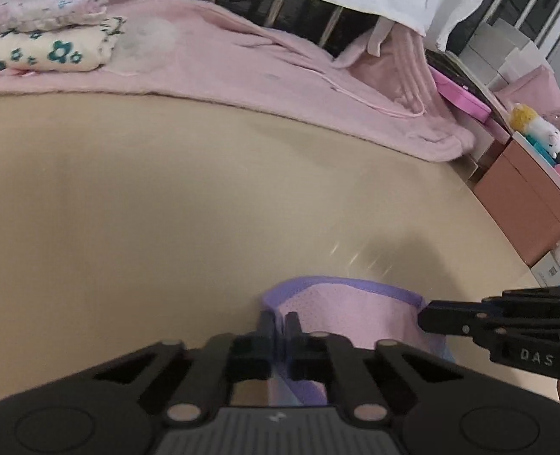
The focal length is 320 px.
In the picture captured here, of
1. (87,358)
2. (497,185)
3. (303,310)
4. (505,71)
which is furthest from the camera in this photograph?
(505,71)

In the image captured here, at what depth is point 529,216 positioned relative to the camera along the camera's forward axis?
402mm

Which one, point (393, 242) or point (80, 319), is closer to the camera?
point (80, 319)

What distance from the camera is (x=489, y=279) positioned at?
1.044ft

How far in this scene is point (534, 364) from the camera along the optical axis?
0.121 m

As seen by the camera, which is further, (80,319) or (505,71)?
(505,71)

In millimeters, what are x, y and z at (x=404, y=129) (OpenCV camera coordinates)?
(222, -178, 526)

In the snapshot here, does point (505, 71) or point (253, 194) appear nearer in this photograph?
point (253, 194)

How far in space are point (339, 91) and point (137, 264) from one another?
19.26 inches

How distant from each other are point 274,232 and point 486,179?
17.82 inches

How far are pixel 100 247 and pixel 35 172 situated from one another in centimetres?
9.2

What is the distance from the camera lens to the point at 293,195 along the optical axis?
0.272 meters

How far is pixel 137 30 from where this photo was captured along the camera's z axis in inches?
12.57

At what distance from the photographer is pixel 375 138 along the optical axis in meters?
0.440

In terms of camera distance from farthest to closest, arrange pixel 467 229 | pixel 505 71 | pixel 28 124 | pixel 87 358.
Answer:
pixel 505 71, pixel 467 229, pixel 28 124, pixel 87 358

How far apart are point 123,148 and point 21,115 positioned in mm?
124

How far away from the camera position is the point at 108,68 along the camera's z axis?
0.287 m

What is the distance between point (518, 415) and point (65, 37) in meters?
0.413

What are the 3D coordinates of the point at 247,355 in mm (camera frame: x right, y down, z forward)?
(-10, 40, 94)

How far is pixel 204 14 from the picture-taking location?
0.470 metres

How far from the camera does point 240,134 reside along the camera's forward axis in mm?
312

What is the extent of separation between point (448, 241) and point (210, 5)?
540mm

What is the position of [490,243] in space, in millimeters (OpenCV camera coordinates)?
(303, 18, 390)
